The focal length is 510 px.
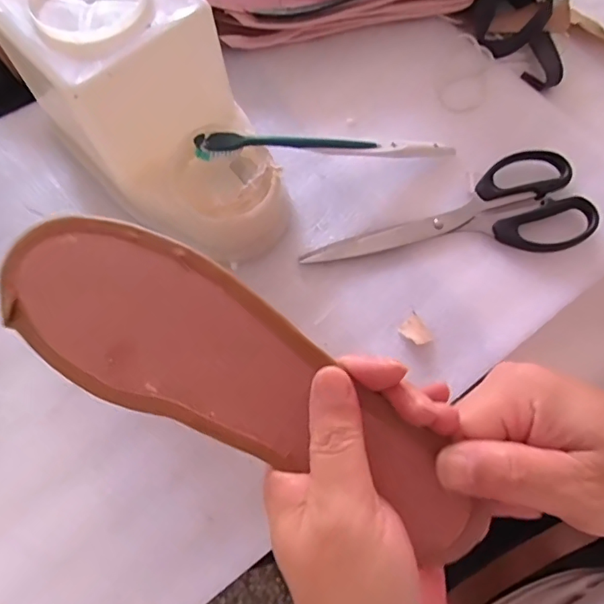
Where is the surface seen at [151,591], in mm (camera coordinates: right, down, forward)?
(-81, 155, 276)

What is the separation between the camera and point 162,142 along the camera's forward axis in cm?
30.5

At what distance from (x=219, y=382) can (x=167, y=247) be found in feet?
0.221

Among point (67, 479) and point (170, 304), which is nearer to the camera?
point (170, 304)

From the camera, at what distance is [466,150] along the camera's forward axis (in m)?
0.372

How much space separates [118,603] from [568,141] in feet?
1.388

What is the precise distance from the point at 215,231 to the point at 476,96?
0.760 feet

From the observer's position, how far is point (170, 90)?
296 mm

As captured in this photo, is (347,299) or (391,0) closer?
(347,299)

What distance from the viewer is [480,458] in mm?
213

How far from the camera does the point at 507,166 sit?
370 mm

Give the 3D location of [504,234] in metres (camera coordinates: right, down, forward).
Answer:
(0.138, -0.046, 0.342)

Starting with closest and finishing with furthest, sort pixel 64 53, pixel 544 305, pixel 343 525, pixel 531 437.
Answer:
pixel 343 525
pixel 531 437
pixel 64 53
pixel 544 305

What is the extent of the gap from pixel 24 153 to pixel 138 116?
0.149m

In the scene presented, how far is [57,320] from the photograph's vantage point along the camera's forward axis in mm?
236

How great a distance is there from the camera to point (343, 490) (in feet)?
0.651

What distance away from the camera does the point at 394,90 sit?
396mm

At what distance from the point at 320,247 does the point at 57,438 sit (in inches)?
7.99

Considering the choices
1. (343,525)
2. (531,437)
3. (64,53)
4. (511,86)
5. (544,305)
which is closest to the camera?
(343,525)

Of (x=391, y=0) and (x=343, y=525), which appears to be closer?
(x=343, y=525)

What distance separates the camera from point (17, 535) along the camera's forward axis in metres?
0.287

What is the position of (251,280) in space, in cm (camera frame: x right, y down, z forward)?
(-3.4, -1.4, 33.9)

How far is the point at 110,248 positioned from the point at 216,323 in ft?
0.203
